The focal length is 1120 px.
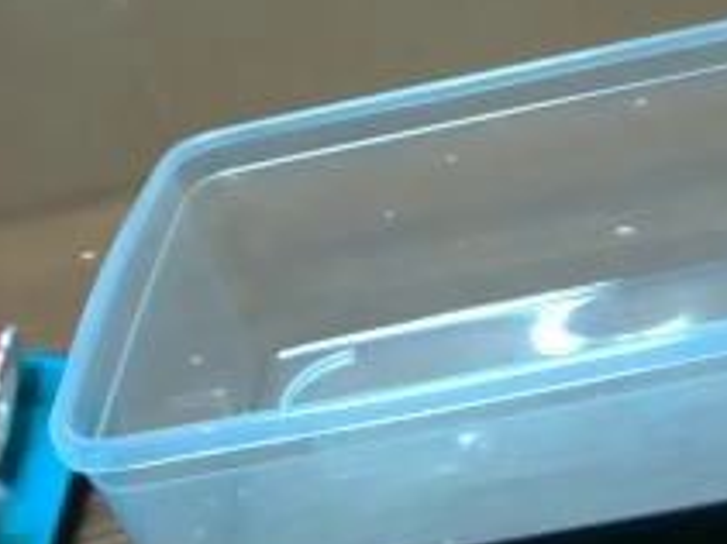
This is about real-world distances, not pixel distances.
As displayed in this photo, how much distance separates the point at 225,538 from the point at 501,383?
93mm

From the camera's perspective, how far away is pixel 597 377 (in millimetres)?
284

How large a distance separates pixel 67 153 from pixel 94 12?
0.289ft

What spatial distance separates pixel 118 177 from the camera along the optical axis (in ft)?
2.161

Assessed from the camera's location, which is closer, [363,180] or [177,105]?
[363,180]

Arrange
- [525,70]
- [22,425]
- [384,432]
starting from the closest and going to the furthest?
[384,432] < [525,70] < [22,425]

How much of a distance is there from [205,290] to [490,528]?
169mm

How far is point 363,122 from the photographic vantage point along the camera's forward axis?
0.436 m

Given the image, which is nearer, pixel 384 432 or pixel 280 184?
pixel 384 432

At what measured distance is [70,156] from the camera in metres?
0.652

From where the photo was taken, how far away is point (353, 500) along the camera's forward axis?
31.4 cm

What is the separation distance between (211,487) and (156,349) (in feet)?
0.261

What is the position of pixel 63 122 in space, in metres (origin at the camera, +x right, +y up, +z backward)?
(-0.166, 0.085, -0.641)

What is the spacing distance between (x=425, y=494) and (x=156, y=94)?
0.379 metres

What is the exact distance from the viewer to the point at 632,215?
0.456 m

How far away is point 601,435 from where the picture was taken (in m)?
0.299

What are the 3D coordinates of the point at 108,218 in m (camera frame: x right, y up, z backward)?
(-0.139, 0.031, -0.636)

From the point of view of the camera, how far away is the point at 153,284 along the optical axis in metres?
0.386

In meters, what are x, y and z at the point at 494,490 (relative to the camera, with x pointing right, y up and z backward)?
(0.037, -0.059, -0.311)

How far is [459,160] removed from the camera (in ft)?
1.455

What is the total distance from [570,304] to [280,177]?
0.421 feet

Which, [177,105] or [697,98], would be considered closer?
[697,98]

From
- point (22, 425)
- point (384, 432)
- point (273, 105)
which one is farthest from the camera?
point (273, 105)
